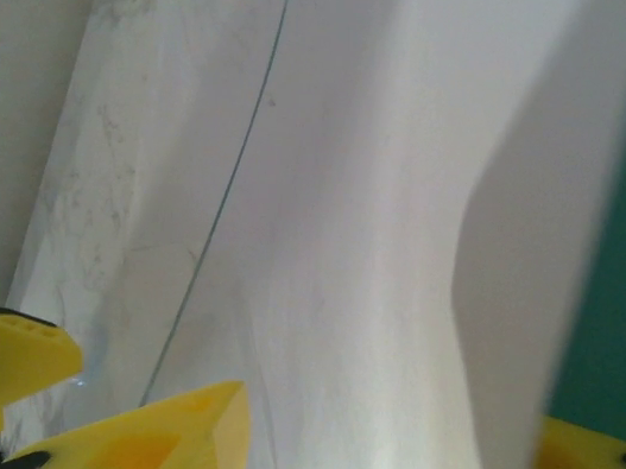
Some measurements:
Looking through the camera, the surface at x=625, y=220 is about 0.10 m away.
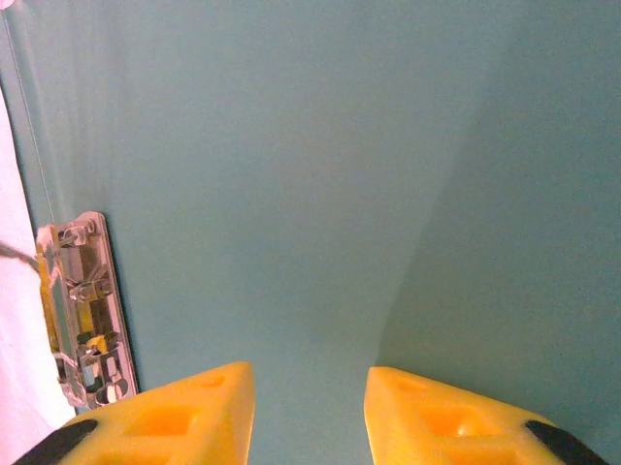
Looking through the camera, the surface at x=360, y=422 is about 0.10 m away.
